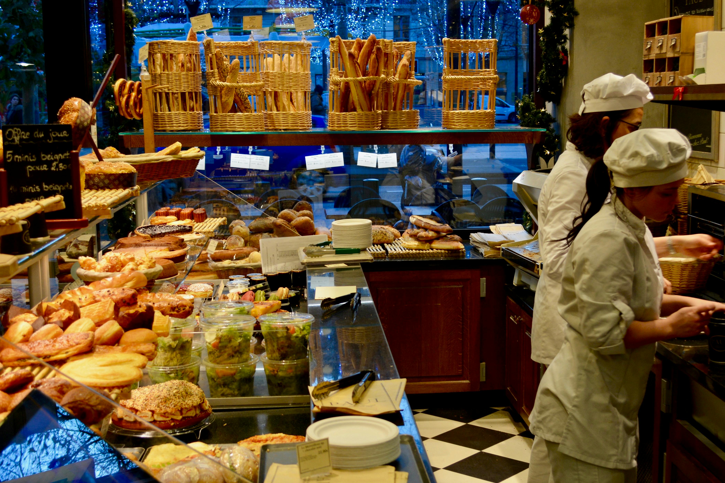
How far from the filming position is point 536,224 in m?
5.00

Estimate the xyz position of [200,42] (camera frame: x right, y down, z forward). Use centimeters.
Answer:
(-130, -160, 530)

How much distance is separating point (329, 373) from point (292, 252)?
177 centimetres

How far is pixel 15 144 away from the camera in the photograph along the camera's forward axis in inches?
66.6

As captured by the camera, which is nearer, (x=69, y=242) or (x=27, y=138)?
(x=27, y=138)

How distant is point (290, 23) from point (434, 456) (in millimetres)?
3485

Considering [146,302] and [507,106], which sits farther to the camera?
[507,106]

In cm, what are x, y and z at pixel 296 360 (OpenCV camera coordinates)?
(-22, 40, 221)

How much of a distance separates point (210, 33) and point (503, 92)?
248cm

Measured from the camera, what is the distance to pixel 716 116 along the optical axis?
3.72 m

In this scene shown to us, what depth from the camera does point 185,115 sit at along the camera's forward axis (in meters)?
4.64

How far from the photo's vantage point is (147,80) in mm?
3521

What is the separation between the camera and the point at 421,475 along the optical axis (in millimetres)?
1425

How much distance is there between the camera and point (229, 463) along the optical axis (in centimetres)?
150

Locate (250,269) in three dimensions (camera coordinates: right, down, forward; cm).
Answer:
(-61, 15, 358)

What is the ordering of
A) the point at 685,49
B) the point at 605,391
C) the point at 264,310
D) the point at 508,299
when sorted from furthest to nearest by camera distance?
the point at 508,299 → the point at 685,49 → the point at 264,310 → the point at 605,391

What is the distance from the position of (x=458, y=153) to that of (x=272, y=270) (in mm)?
2503

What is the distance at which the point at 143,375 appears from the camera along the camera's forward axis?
1914 mm

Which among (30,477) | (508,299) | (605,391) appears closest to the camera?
(30,477)

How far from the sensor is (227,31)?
17.6ft

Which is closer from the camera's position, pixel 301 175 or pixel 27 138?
pixel 27 138

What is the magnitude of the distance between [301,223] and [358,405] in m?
2.59

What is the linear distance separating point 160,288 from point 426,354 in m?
2.44
